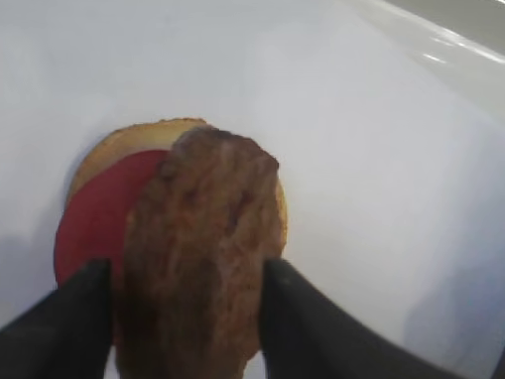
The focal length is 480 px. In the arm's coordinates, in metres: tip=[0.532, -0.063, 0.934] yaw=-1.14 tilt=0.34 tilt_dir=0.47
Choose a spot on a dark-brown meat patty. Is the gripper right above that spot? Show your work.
Dark-brown meat patty: at (197, 270)
Where the gripper would land: (188, 294)
Gap right in the image ≈ 0.002 m
Gap up in the image ≈ 0.007 m
Image right, in the arm's axes = (cos(yaw), sin(yaw)) = (cos(-1.14), sin(-1.14)) = (0.418, -0.909)
Image up, in the arm's axes = (-sin(yaw), cos(yaw)) = (0.909, 0.418)
Move = gap right × image right + gap up × image up = 0.002 × (0.418, -0.909) + 0.007 × (0.909, 0.418) = (0.007, 0.001) m
New position = tip + move = (0.532, -0.063) + (0.007, 0.001) = (0.539, -0.062) m
Distance to move = √(0.007² + 0.001²) = 0.007 m
Lined up (within 0.02 m)? 0.007 < 0.02, so yes
